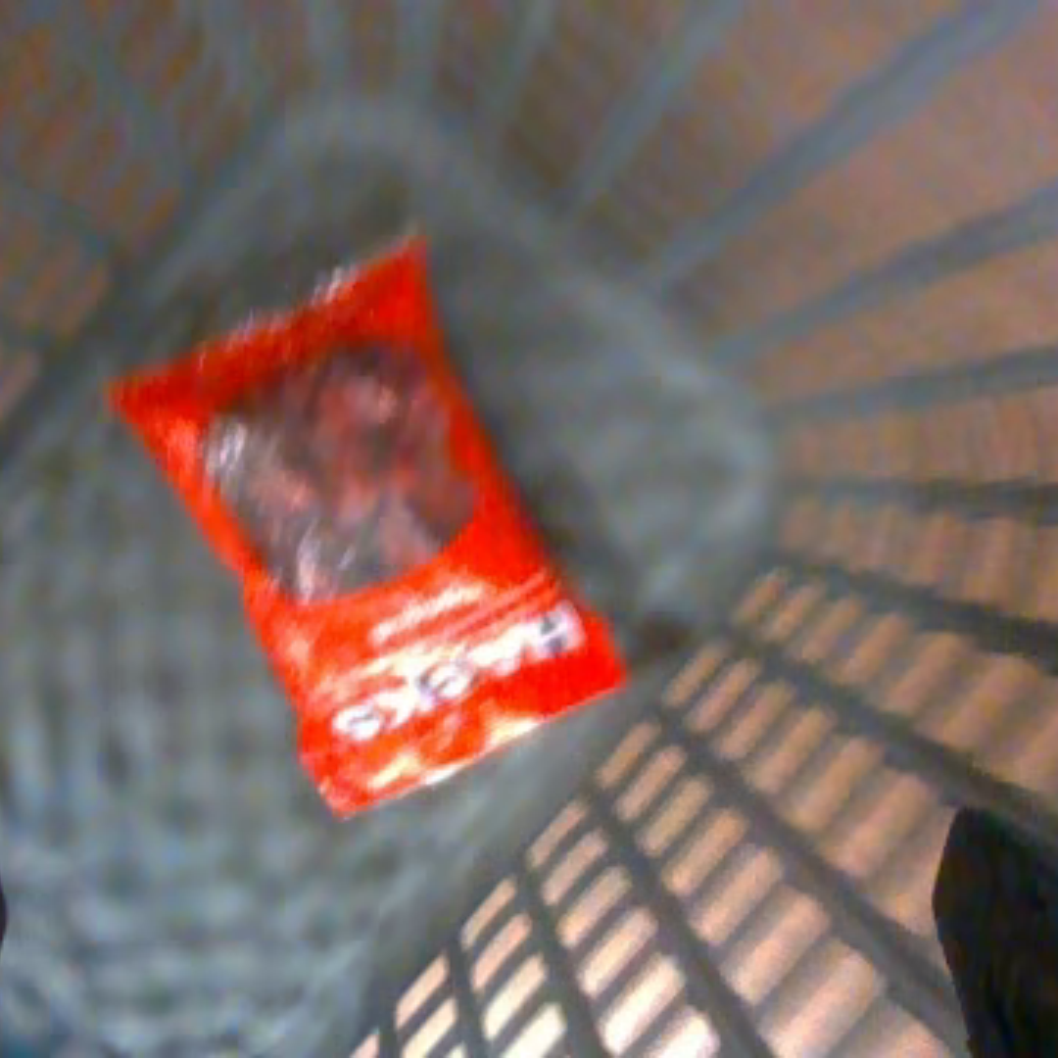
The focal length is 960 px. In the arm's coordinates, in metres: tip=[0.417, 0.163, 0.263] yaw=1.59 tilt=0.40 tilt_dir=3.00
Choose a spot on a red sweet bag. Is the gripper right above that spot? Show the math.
Red sweet bag: at (307, 424)
Going straight down, the gripper lands at: (426, 597)
Offset right in the image ≈ -0.038 m
Offset up in the image ≈ 0.056 m
Image right, in the arm's axes = (cos(yaw), sin(yaw)) = (cos(1.59), sin(1.59)) = (-0.019, 1.000)
Image up, in the arm's axes = (-sin(yaw), cos(yaw)) = (-1.000, -0.019)
Move = offset right · image right + offset up · image up = -0.038 · (-0.019, 1.000) + 0.056 · (-1.000, -0.019) = (-0.055, -0.039) m
Target = tip + move = (0.417, 0.163) + (-0.055, -0.039) = (0.362, 0.124) m
Distance to move = √((-0.055)² + (-0.039)²) = 0.067 m
Lined up (within 0.02 m)? 0.067 ≥ 0.02, so no
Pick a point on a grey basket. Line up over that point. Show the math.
Grey basket: at (927, 280)
Going straight down, the gripper lands at: (426, 597)
Offset right in the image ≈ 0.107 m
Offset up in the image ≈ 0.083 m
Image right, in the arm's axes = (cos(yaw), sin(yaw)) = (cos(1.59), sin(1.59)) = (-0.019, 1.000)
Image up, in the arm's axes = (-sin(yaw), cos(yaw)) = (-1.000, -0.019)
Move = offset right · image right + offset up · image up = 0.107 · (-0.019, 1.000) + 0.083 · (-1.000, -0.019) = (-0.085, 0.105) m
Target = tip + move = (0.417, 0.163) + (-0.085, 0.105) = (0.332, 0.268) m
Distance to move = √((-0.085)² + 0.105²) = 0.135 m
Already lined up (within 0.02 m)? 0.135 ≥ 0.02, so no
